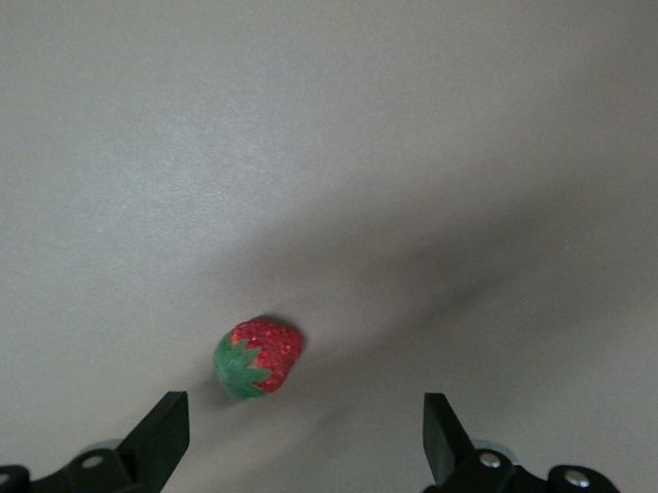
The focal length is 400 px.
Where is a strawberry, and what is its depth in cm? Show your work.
Pixel: (259, 356)
Edge pixels: (231, 396), (277, 320)
Size in pixels = sqrt((277 - 231)^2 + (396 - 320)^2) = 89 px
Real size ≈ 3.8 cm
Distance = focal length * real size / size in pixels = 400 * 3.8 / 89 = 17.1 cm
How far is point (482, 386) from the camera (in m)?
0.194
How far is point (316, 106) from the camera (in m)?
0.176
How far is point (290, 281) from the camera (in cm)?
18.3
